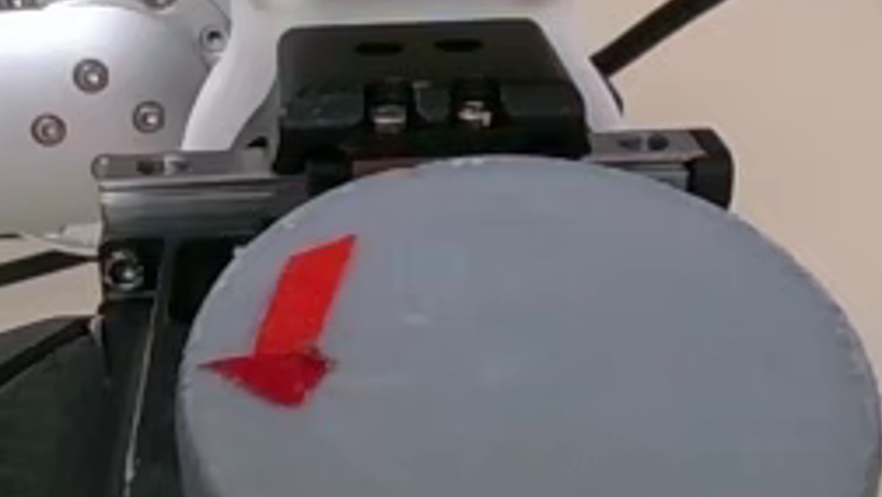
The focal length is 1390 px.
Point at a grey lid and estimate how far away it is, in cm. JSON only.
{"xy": [565, 495], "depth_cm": 8.1}
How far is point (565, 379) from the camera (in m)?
0.088
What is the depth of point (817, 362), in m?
0.093
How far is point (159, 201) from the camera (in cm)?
15.4
